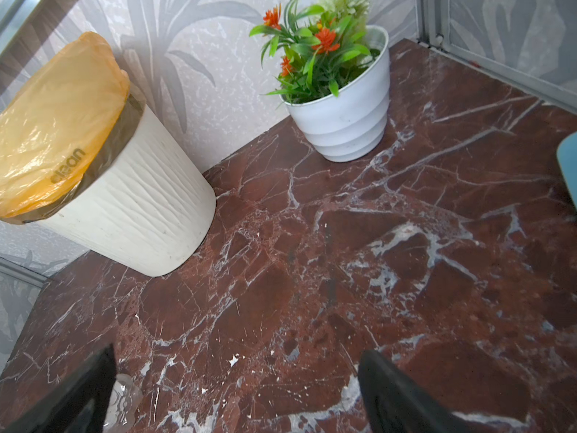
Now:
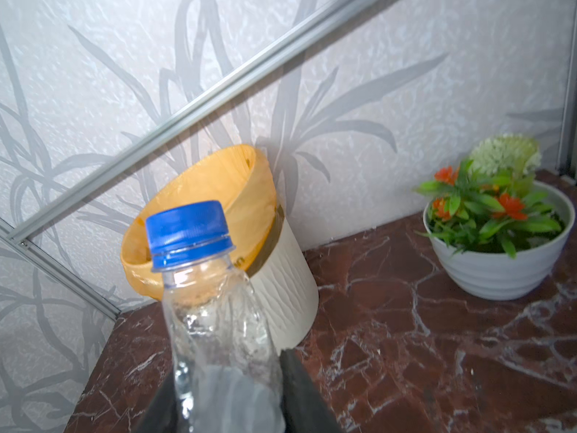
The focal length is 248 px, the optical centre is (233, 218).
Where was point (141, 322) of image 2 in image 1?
[64, 280]
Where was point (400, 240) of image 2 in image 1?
[286, 134]
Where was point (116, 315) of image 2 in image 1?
[43, 282]
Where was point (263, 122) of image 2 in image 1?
[120, 15]
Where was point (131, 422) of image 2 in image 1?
[49, 368]
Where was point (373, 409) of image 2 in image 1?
[248, 282]
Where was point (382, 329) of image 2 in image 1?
[263, 215]
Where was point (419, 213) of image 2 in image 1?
hidden
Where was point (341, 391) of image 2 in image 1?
[225, 277]
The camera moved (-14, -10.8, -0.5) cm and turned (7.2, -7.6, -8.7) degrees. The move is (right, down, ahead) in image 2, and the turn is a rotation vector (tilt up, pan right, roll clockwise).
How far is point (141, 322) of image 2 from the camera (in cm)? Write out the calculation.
Match in image 1: (64, 280)
Lens distortion: small, but non-square pixels can throw off triangulation
Depth by eye ~ 76.2 cm
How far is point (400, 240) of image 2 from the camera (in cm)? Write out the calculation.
Match in image 1: (286, 134)
Lens distortion: small
Without the rotation = (286, 134) rotated by (-7.2, 7.6, 8.7) degrees = (329, 176)
Parallax in x = 329 - 400 = -71 px
Pixels from centre = 329 - 233 = 96 px
Depth = (focal length * move right - pixels from centre * move ahead) / parallax = (248 * (-14) - 96 * (-0.5)) / (-71) = (-3472 - (-48)) / (-71) = -3424 / (-71) = 48.2 cm
